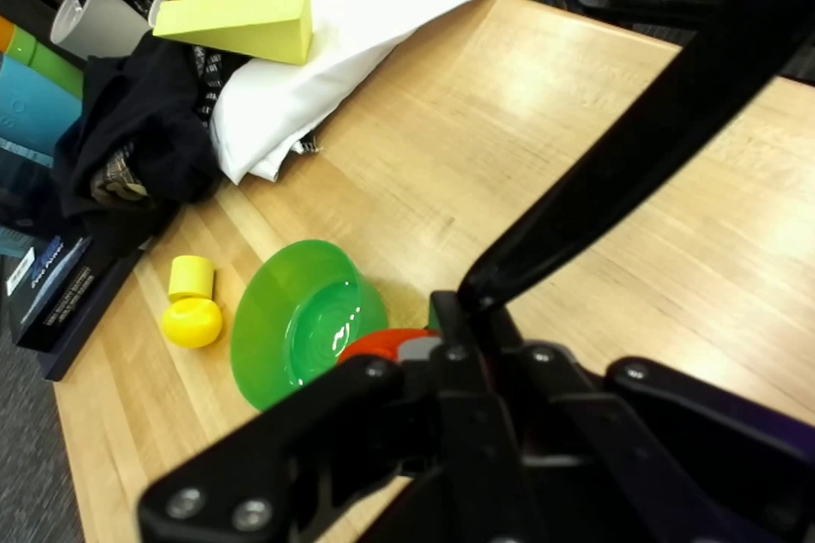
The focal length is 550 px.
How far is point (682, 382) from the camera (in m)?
0.115
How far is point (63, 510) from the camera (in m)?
2.338
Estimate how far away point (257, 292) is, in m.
0.412
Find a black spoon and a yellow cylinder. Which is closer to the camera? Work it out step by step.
Black spoon: pixel (610, 165), depth ≈ 10.1 cm
Yellow cylinder: pixel (192, 277), depth ≈ 49.1 cm
Depths: 10.1 < 49.1
Closer: black spoon
